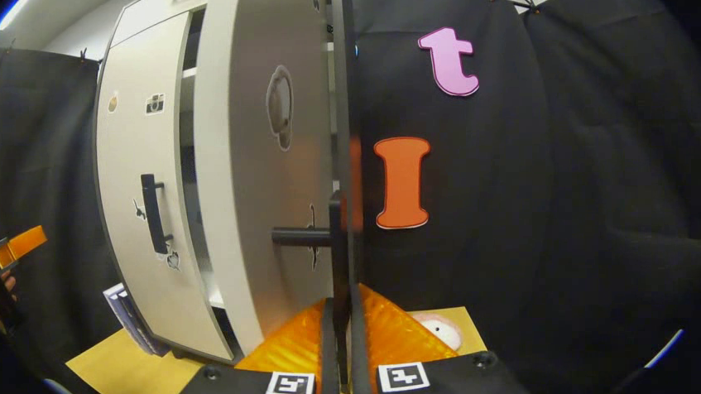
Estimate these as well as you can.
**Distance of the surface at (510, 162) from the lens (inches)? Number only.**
29.2

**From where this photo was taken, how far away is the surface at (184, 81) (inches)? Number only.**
13.9

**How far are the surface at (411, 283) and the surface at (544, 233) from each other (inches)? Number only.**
20.7

